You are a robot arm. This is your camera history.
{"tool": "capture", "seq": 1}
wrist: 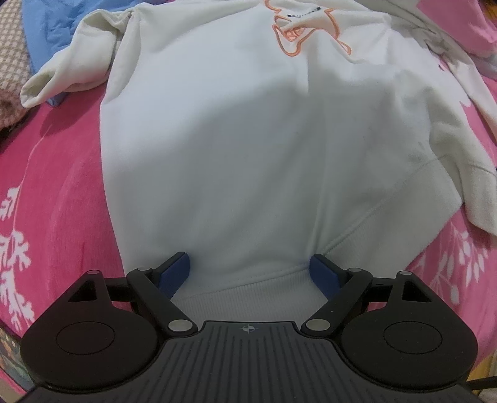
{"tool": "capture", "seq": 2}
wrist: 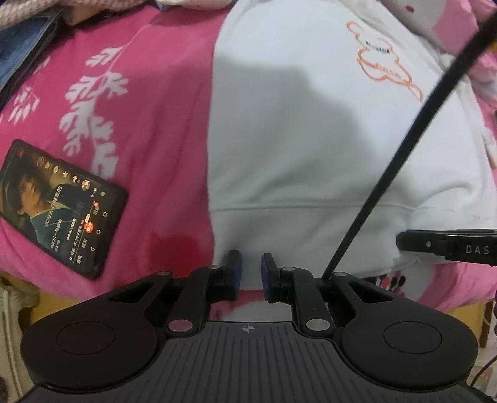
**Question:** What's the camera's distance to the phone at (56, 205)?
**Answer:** Approximately 6.2 inches.

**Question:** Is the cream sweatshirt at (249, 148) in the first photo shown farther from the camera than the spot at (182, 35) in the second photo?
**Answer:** No.

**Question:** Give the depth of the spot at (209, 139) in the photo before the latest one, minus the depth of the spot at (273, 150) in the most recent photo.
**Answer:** -1.9 inches.

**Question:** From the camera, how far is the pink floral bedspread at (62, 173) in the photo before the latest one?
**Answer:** Approximately 6.2 inches.

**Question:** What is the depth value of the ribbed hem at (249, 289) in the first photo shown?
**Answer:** Approximately 5.3 inches.

